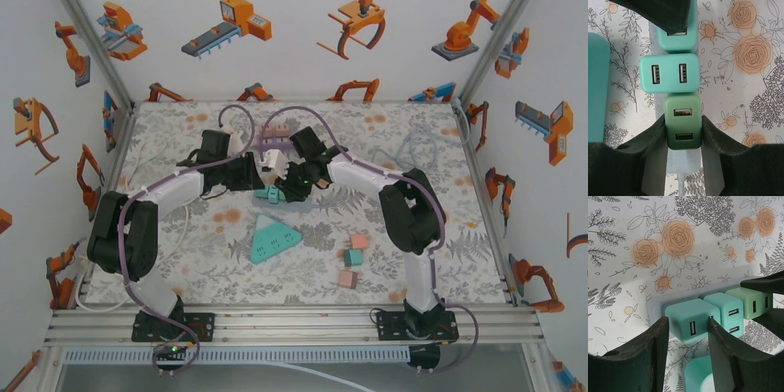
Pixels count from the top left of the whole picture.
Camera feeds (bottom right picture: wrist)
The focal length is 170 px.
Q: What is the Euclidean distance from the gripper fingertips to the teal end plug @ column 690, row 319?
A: About 0.3in
